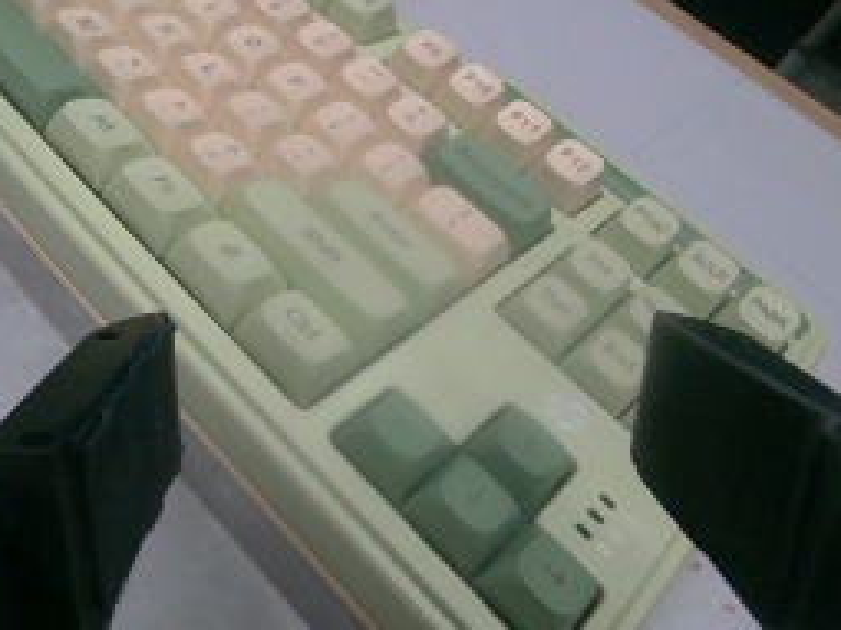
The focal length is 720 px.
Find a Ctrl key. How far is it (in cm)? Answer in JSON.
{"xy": [291, 338], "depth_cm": 14.5}
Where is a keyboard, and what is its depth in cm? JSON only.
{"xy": [262, 159], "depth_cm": 18.0}
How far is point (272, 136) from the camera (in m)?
0.183
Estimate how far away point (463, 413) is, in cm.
15.3
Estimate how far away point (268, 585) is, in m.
0.142
